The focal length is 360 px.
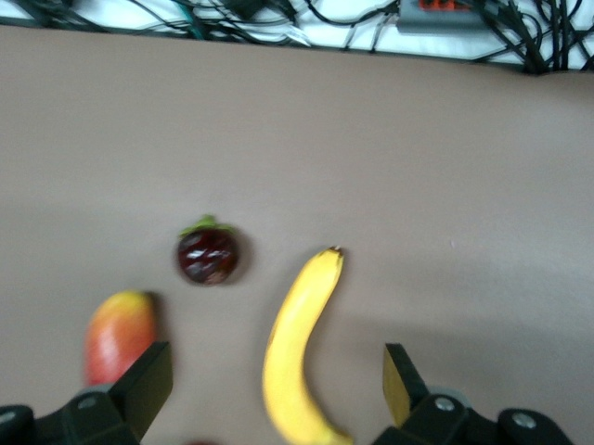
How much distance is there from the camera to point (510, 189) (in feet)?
1.127

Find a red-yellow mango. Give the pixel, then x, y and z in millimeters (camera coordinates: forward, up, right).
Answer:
(119, 336), at (328, -101, -166)

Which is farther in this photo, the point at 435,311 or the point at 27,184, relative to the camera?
the point at 27,184

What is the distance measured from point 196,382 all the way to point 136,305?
10.1 centimetres

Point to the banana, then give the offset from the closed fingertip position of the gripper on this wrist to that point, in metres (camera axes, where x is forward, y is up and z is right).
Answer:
(298, 356), offset (0.159, -0.055, 0.009)

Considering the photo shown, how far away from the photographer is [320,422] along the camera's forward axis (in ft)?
1.074

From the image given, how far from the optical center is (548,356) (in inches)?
12.95

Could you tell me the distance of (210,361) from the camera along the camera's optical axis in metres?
0.367

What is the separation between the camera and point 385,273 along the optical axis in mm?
352

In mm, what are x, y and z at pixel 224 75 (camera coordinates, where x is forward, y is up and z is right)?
(388, 164, -82)

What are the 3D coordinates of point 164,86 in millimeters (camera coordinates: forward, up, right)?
(395, 155, -149)

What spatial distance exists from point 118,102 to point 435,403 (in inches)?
16.88

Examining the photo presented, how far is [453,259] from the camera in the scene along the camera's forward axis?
0.345 meters

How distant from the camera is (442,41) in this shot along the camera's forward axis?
0.373m

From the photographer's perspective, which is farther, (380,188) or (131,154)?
(131,154)

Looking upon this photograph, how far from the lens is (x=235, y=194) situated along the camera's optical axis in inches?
14.79

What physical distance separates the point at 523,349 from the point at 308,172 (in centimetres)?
26.5

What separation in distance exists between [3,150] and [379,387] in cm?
49.1

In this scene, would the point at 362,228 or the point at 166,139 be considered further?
the point at 166,139
